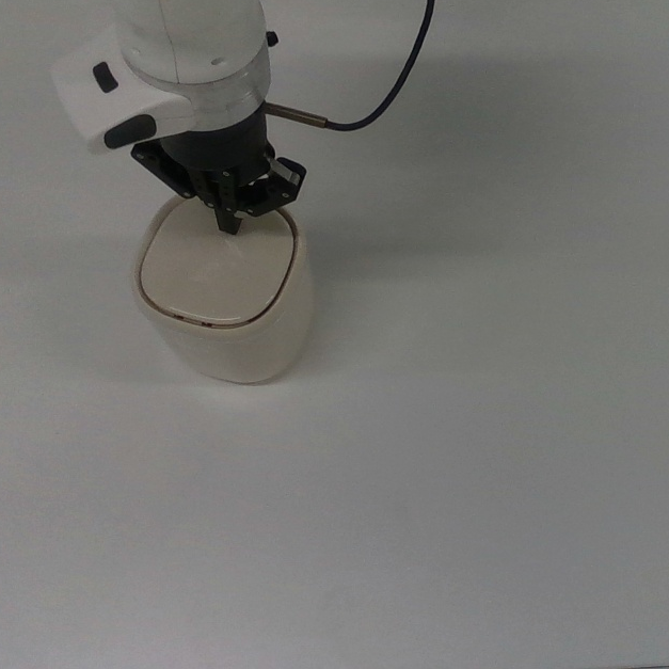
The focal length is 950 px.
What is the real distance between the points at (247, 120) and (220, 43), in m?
0.09
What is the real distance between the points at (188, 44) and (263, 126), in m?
0.12
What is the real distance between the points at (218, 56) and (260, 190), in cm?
19.7
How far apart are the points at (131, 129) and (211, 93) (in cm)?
5.4
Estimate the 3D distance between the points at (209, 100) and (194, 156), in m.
0.07
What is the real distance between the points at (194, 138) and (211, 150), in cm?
1.7
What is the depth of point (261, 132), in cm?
65.0
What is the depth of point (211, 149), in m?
0.62
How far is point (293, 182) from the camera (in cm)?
69.3
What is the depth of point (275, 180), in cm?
69.4
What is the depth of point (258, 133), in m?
0.65
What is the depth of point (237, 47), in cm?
54.6
